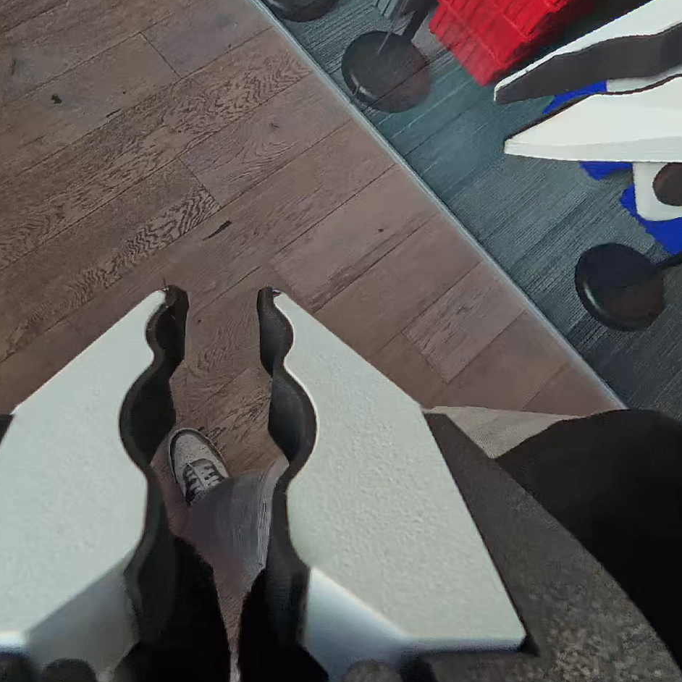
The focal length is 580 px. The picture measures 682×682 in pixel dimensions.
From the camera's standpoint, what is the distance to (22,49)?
4.252 feet

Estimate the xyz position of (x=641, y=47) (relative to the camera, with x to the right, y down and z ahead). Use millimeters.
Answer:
(98, -100, 229)

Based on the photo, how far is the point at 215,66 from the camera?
147.8 centimetres

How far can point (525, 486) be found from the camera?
0.973 feet

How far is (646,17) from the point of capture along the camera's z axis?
0.753 ft

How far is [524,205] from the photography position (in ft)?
5.602

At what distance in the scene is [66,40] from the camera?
1.346 m

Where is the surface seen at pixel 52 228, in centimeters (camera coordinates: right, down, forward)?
(-64.8, -25.1, 120.5)

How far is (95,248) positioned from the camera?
1230 mm

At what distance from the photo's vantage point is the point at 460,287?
5.100 feet

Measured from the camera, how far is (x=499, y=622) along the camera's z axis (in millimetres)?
69
